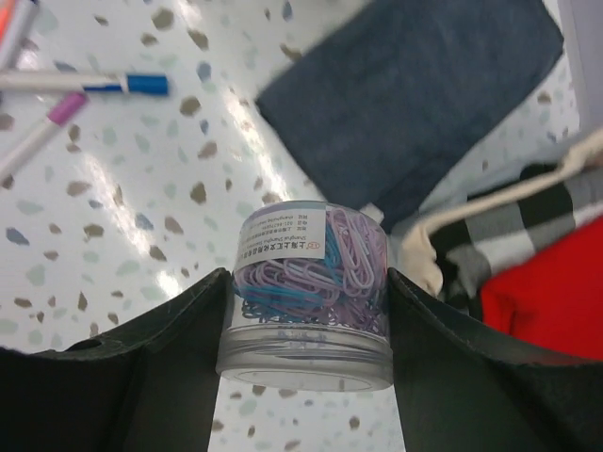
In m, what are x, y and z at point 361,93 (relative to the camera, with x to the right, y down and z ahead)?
(0.050, -0.132, 0.353)

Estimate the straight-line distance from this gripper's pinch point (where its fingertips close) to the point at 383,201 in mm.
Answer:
254

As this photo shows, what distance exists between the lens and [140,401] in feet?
0.224

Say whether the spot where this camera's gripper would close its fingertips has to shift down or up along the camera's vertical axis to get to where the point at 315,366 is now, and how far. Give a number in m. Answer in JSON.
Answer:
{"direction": "down", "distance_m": 0.020}

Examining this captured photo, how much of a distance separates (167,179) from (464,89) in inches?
12.16

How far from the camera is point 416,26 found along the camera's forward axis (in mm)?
352

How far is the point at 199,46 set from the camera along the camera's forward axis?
31.7 centimetres

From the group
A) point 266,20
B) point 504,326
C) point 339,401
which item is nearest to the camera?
point 504,326

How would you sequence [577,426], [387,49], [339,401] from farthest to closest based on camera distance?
[339,401]
[387,49]
[577,426]

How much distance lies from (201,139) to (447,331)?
30.3 cm

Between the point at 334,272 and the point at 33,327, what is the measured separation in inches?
13.74

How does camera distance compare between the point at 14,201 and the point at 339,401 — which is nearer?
the point at 14,201

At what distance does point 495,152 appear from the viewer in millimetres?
413

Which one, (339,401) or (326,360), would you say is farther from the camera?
(339,401)

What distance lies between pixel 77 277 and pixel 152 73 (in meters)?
0.194

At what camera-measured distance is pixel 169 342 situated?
3.20 inches

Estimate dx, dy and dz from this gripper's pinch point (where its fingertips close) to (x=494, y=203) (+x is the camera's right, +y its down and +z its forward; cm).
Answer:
(14.3, -3.9, 13.3)

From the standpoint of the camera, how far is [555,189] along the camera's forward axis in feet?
0.926

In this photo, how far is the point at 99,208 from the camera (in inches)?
12.86

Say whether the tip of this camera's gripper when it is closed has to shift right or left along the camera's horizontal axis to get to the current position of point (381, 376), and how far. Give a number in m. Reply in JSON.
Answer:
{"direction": "right", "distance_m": 0.024}

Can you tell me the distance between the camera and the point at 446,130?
38.4 cm

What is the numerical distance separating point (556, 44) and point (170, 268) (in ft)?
1.509

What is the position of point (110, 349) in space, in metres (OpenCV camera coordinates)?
(-0.037, 0.022, 0.069)

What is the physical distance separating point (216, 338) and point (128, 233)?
0.258 meters

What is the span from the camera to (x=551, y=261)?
27.6 centimetres

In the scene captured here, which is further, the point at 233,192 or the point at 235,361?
the point at 233,192

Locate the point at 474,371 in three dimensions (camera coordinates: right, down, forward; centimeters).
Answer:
(2.9, 2.5, 6.5)
